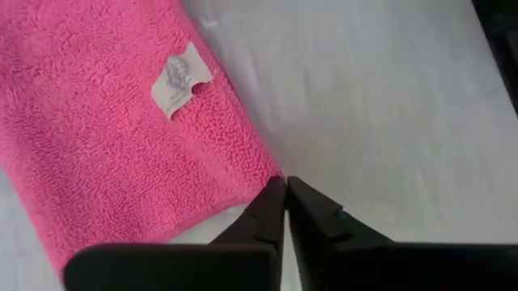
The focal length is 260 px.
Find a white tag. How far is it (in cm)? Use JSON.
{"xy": [186, 72], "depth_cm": 13.6}
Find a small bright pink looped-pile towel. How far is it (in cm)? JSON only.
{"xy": [123, 173], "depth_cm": 14.6}
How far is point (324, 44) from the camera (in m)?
0.136
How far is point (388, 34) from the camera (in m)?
0.132
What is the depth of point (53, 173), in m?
0.150
